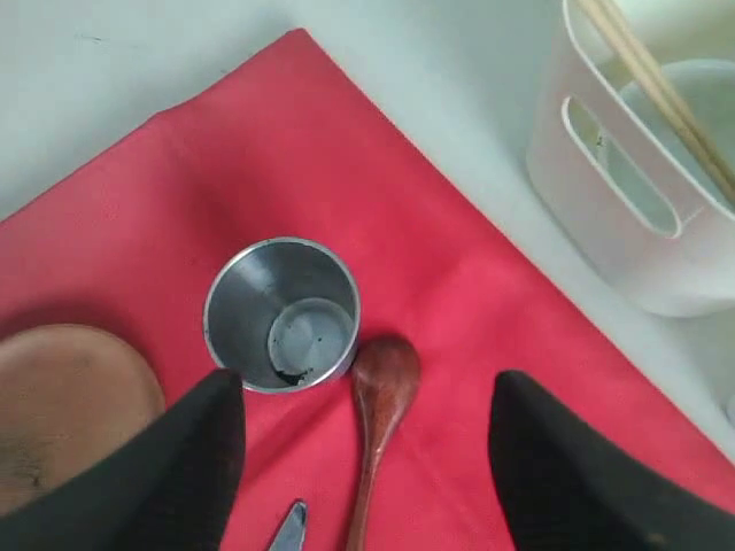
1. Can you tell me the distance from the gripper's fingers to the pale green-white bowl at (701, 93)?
315 millimetres
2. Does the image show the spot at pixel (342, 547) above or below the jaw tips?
below
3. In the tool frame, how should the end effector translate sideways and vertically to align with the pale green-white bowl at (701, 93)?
right 197 millimetres; up 44 millimetres
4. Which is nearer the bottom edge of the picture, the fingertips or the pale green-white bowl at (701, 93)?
the fingertips
